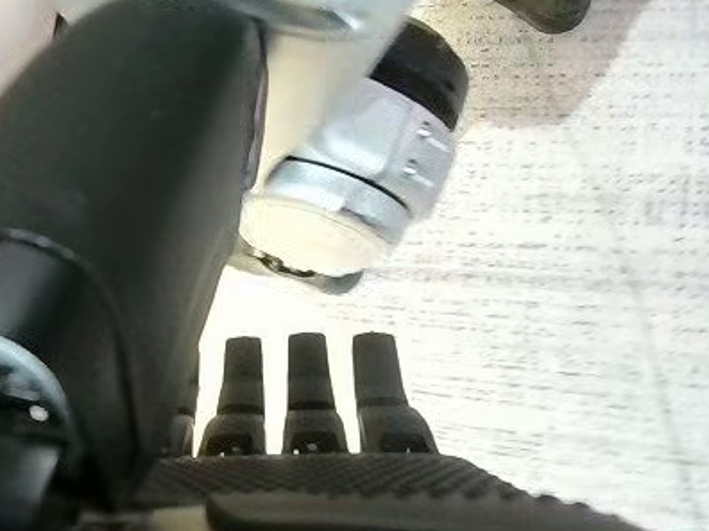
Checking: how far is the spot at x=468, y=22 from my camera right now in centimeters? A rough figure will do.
68 centimetres

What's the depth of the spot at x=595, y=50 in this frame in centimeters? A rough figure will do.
67 centimetres

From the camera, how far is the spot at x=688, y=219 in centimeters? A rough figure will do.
64 centimetres

